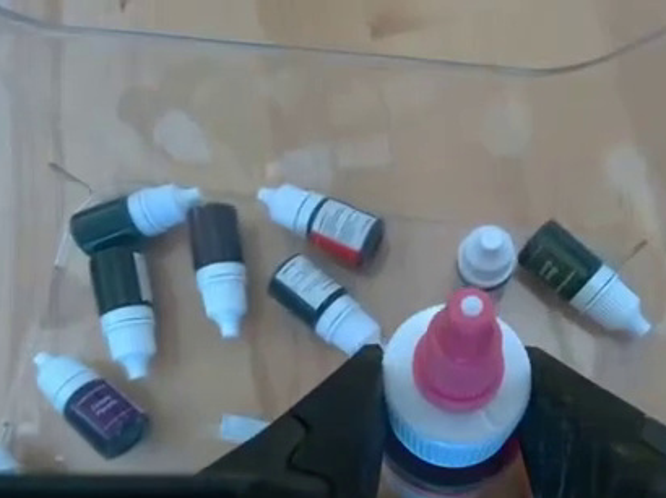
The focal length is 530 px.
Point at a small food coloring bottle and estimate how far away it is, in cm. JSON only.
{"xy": [341, 229], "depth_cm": 18.1}
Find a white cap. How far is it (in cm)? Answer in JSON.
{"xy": [158, 203], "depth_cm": 19.2}
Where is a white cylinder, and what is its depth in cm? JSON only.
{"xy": [129, 323], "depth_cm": 18.2}
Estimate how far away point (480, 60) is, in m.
0.211
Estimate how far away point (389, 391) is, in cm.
9.4
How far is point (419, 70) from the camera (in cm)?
21.2
